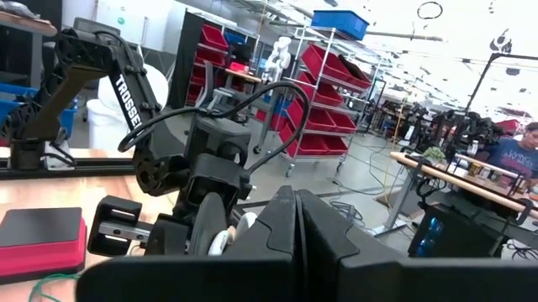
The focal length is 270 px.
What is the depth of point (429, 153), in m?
2.18
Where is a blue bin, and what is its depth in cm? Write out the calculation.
Position in the image: (340, 20)
Edge pixels: (314, 12), (366, 29)
Apparent size = sqrt((366 - 314)^2 + (29 - 12)^2) = 55 px
Real size ≈ 61.6 cm
Distance from the camera = focal length * real size / apparent size = 270 * 61.6 / 55 = 302.4 cm
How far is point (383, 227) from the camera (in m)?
2.58
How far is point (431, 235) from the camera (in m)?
2.15
